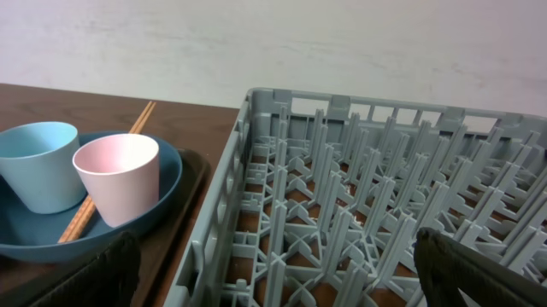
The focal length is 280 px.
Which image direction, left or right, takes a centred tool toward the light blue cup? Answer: left
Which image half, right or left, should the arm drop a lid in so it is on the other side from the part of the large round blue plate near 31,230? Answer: right
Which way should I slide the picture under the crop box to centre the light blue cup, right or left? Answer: right
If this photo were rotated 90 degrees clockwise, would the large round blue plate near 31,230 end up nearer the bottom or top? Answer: top
